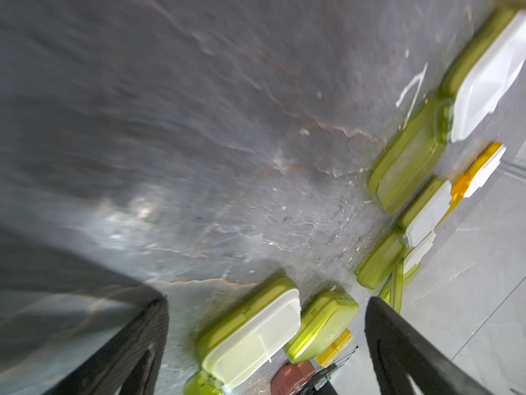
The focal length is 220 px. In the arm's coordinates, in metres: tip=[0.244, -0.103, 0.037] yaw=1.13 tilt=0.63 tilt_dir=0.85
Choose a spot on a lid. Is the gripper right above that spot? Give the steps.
Lid: pixel (426, 211)
Spot straight below the gripper: (237, 269)
Gap right in the image: about 0.204 m
Gap up in the image: about -0.056 m, ignoring height (the point only appears above the landing spot because of the viewpoint)
Image right, in the arm's axes = (cos(yaw), sin(yaw)) = (cos(1.13), sin(1.13)) = (0.427, 0.904)
Image up, in the arm's axes = (-sin(yaw), cos(yaw)) = (-0.904, 0.427)
Move = gap right * image right + gap up * image up = 0.204 * (0.427, 0.904) + (-0.056) * (-0.904, 0.427) = (0.138, 0.161) m
Goal = tip + move = (0.244, -0.103) + (0.138, 0.161) = (0.382, 0.058) m
Distance to move = sqrt(0.138^2 + 0.161^2) = 0.212 m
Lined up (within 0.02 m)? 0.212 >= 0.02, so no
